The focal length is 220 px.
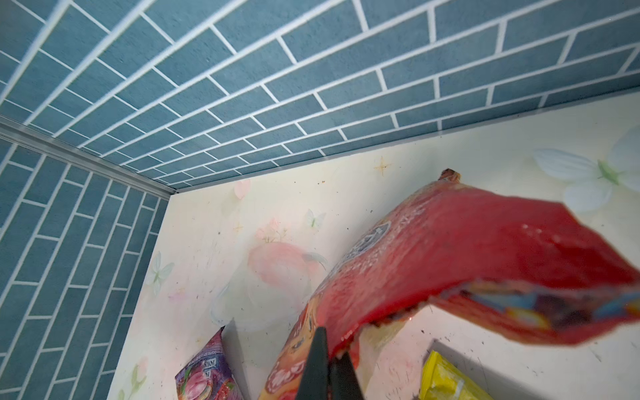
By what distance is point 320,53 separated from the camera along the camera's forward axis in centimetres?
26.8

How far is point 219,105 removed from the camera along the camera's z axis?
1.199ft

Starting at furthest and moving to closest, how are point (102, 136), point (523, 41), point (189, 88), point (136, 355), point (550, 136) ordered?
point (136, 355) → point (102, 136) → point (189, 88) → point (550, 136) → point (523, 41)

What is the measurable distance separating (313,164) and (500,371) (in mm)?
387

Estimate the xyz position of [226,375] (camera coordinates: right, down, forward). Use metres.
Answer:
(-0.160, 0.251, 0.363)

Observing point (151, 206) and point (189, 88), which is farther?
point (151, 206)

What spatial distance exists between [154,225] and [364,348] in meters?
0.824

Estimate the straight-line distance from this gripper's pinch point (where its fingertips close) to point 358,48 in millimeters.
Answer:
280

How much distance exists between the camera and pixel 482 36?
23.6 centimetres

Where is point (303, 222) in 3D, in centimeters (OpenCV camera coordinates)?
(-4.1, 2.3, 42.0)

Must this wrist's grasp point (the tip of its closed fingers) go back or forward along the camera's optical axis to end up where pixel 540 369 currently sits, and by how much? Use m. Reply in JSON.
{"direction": "forward", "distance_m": 0.129}

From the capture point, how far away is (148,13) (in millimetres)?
244

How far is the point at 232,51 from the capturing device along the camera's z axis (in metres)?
0.276

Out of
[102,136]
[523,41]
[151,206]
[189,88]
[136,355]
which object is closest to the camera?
[523,41]

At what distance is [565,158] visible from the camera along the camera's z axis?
0.880ft

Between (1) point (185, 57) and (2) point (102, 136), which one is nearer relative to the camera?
(1) point (185, 57)

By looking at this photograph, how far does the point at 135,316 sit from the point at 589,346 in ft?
2.772

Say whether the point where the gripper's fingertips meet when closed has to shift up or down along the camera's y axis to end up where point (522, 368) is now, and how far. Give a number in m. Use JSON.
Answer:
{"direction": "down", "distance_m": 0.102}

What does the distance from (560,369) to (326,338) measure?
0.283 m

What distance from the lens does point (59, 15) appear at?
255 mm

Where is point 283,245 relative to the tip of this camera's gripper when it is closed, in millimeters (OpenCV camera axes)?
(-77, 14, 330)

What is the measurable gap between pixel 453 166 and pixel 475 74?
109 mm

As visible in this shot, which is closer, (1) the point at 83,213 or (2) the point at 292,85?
(2) the point at 292,85

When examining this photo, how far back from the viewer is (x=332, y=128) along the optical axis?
0.394 metres

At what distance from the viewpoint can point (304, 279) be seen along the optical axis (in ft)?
1.247

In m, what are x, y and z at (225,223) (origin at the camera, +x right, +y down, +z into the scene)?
(-0.234, 0.032, 0.526)

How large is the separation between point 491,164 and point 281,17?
1.009ft
